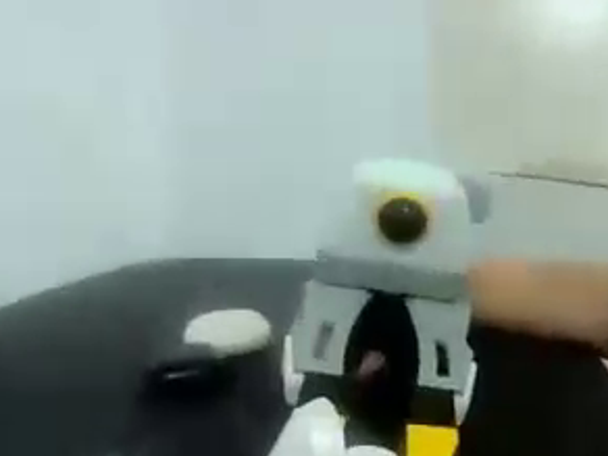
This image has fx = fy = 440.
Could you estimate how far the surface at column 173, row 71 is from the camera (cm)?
80.0 centimetres.

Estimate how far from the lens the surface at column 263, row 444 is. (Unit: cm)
19.2 centimetres.

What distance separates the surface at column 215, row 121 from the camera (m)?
0.782 metres.

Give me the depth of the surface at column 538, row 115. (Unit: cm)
58.1 centimetres.

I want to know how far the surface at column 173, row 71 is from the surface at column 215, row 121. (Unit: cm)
14.8 centimetres.

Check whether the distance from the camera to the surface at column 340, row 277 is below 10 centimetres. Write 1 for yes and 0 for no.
0

